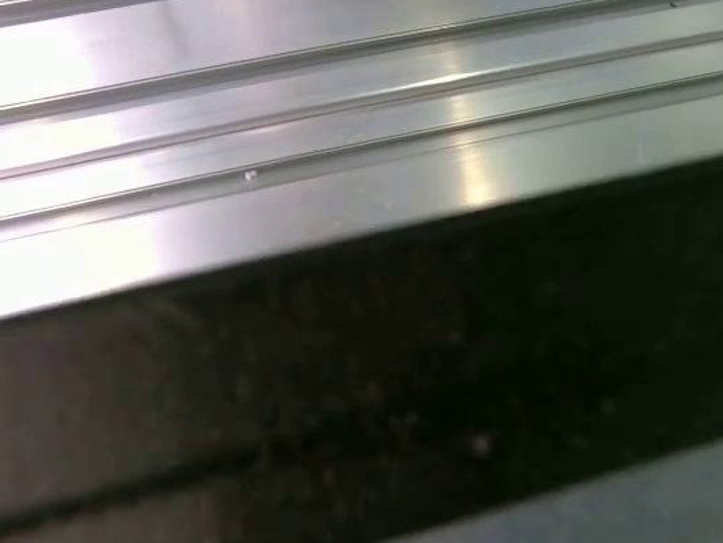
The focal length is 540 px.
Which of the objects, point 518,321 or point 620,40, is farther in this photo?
point 620,40

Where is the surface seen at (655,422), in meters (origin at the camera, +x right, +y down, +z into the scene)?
(0.097, 0.050, 0.177)

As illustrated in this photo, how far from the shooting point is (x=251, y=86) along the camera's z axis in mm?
201

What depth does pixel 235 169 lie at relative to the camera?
20.2 centimetres

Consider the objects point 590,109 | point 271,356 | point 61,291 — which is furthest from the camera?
point 590,109

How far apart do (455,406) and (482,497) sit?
29 millimetres

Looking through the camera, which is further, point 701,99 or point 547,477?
point 701,99

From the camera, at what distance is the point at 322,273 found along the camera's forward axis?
177 mm

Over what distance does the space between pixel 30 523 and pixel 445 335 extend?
0.132 meters

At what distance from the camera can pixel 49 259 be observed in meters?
0.192

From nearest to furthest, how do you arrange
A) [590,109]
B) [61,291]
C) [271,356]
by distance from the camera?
[271,356] → [61,291] → [590,109]

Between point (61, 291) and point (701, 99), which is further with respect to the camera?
point (701, 99)

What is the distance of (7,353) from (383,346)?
11.6 cm

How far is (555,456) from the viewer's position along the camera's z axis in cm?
17.1

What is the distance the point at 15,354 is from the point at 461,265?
0.143m

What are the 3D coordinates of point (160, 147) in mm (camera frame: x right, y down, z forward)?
(-74, -46, 198)

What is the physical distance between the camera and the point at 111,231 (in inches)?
7.69

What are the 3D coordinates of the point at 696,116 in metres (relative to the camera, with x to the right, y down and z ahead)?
(0.138, -0.064, 0.217)

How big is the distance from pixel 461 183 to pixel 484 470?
103 mm

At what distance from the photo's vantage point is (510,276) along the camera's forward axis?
17.8 centimetres

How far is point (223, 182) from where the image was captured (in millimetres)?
201

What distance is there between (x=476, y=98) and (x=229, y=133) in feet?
0.318

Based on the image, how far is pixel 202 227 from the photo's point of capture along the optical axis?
0.652 feet
